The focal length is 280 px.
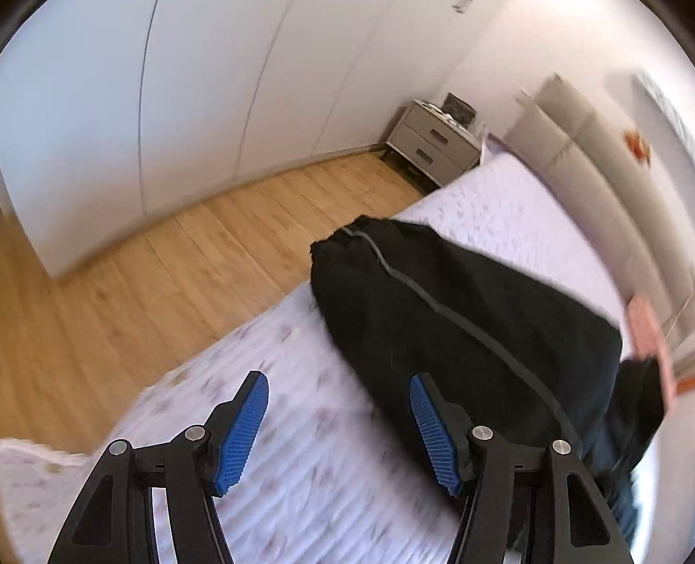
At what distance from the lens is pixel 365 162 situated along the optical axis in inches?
60.41

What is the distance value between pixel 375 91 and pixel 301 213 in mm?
695

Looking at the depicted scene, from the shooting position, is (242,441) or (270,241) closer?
(242,441)

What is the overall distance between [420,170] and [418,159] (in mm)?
145

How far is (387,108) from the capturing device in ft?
4.252

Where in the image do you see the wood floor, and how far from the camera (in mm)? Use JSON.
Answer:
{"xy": [118, 287], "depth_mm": 628}

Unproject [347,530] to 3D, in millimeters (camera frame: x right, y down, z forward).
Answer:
(1, 149, 121)

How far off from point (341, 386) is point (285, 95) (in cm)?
95.2

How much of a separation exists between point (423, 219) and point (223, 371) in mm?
307

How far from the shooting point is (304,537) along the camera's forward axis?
110mm

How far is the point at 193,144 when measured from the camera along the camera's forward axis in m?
0.671

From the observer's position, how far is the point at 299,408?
15.8 cm

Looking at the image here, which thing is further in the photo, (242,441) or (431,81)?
(431,81)

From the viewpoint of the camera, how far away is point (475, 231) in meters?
0.397

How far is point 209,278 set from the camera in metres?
0.785

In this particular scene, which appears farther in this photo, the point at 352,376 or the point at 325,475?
the point at 352,376

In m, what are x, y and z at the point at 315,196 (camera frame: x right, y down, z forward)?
(-0.136, -0.374, 1.187)

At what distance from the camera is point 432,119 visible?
133.0 cm
